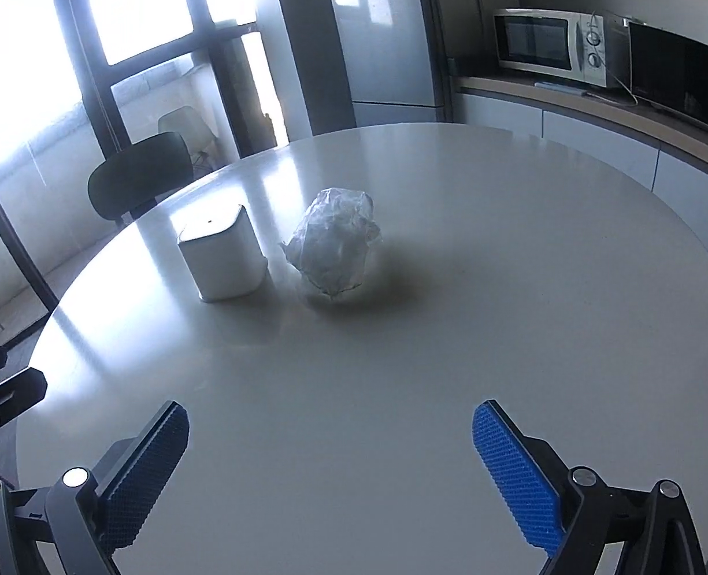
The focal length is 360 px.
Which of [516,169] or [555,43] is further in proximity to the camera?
[555,43]

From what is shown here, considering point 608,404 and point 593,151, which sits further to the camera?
point 593,151

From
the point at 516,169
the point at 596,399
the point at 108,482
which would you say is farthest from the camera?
the point at 516,169

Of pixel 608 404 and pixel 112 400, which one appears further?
pixel 112 400

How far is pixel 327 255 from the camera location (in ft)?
0.80

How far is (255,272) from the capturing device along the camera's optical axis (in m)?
0.28

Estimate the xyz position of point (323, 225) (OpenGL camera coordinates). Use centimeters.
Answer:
(-2.1, 4.4, -25.1)

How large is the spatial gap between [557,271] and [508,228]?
6.9 centimetres

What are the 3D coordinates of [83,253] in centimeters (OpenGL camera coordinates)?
(-219.7, 31.5, -229.0)

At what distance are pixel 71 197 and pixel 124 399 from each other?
9.210ft

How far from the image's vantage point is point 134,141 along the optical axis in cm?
177.6

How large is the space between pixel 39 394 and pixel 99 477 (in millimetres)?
111

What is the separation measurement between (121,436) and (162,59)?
1996mm

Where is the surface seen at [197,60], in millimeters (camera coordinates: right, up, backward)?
(-848, 1295, -1564)

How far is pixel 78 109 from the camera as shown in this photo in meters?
1.61

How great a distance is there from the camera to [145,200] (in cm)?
129.9

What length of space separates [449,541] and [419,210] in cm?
29.0

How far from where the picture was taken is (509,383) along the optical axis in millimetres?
179

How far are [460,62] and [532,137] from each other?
776 millimetres

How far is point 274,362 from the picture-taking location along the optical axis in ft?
0.72

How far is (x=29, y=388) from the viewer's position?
0.11m

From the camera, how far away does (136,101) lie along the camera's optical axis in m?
1.59

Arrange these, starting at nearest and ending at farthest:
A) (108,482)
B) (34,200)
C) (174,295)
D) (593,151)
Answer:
(108,482), (174,295), (593,151), (34,200)
